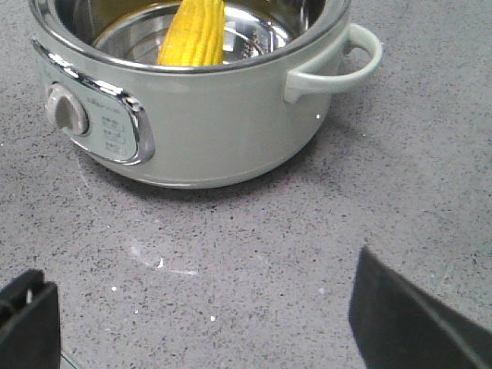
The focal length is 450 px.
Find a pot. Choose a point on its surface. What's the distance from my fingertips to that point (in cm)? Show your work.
Where the fingertips would meet: pixel (204, 299), depth: about 11.7 cm
Pot: pixel (174, 127), depth: about 30.0 cm
Ahead = object depth - fingertip depth = 30.0 - 11.7 = 18.3 cm
Right of the fingertips: about -1.5 cm
Down from the fingertips: about -6.3 cm
Straight-line distance = sqrt(ahead^2 + right^2 + down^2) = sqrt(18.3^2 + (-1.5)^2 + (-6.3)^2) = 19.4 cm
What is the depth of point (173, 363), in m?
0.29
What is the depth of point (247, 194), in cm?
37.7
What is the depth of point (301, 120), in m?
0.33
